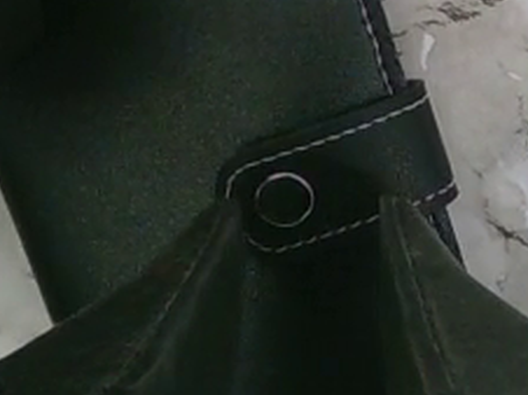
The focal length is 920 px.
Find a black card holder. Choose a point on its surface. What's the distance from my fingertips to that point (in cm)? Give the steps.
Where the fingertips would meet: pixel (307, 222), depth ≈ 14.9 cm
Black card holder: pixel (211, 61), depth ≈ 15.8 cm
Ahead = object depth − fingertip depth = 15.8 − 14.9 = 0.9 cm
Right of the fingertips ≈ -1.7 cm
Down from the fingertips ≈ -2.6 cm
Distance = √(ahead² + right² + down²) = √(0.9² + (-1.7)² + (-2.6)²) = 3.2 cm
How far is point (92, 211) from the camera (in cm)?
16.1
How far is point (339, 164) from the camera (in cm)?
15.5
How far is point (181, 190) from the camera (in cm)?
16.0
